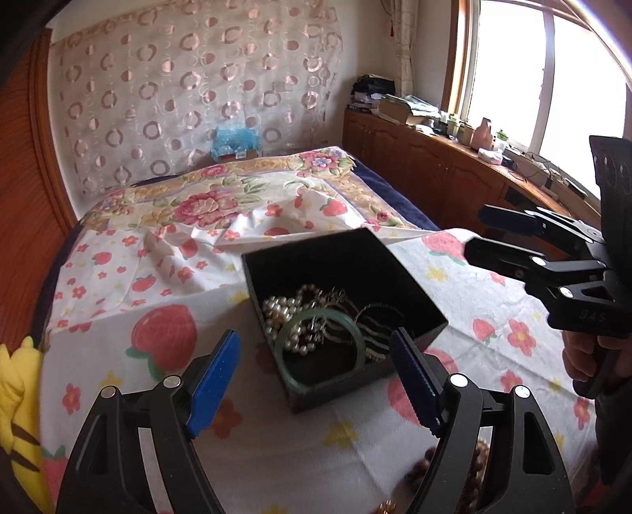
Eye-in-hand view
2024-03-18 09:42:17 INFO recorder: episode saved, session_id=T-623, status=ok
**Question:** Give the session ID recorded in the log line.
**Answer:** The session ID is T-623.

**Question:** is the open black box seen at (395, 277) behind the cluttered wooden cabinet seen at (435, 158) depth-wise
Reply YES or NO.
**Answer:** NO

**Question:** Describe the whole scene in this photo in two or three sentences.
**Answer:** A bedroom is shown with a bed covered in floral and strawberry-print fabric, and an open black box of jewelry sits on top of it. Black gripper jaws with blue pads reach in from the bottom, while a hand holds another black gripper on the right. Behind the bed are a patterned curtain, a long wooden cabinet with many items on it, and a bright window.

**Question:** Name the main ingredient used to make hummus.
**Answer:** Chickpeas

**Question:** Would the floral blanket seen at (205, 206) be farther from the viewpoint than the strawberry-print cloth seen at (157, 277)? Reply YES or NO.
**Answer:** YES

**Question:** which one is more distant the spot at (280, 184) or the spot at (244, 96)
**Answer:** the spot at (244, 96)

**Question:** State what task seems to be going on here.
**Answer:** Someone seems to be using hand-held grippers to handle jewelry and put it in or take it out of a black box.

